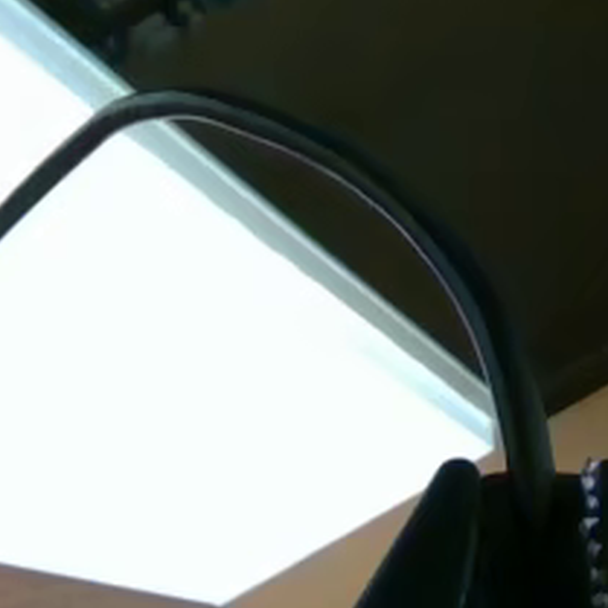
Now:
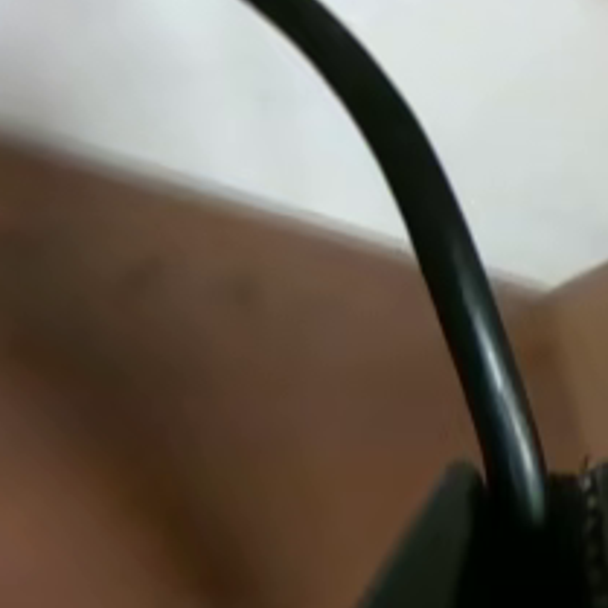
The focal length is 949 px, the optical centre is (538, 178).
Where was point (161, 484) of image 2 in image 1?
out of view
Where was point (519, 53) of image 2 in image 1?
[185, 360]
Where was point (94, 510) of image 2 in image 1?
out of view
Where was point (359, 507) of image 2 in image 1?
out of view
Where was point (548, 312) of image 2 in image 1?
out of view
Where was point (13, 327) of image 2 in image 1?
out of view
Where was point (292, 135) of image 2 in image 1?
out of view
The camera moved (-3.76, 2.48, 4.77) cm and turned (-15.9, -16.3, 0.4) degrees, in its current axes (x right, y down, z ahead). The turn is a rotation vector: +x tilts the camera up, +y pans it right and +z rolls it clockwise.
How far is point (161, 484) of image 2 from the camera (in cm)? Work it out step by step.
In image 1: out of view, so can't triangulate
Estimated depth ~ 59.5 cm
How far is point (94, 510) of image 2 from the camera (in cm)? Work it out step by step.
In image 1: out of view, so can't triangulate
Estimated depth ~ 55.1 cm
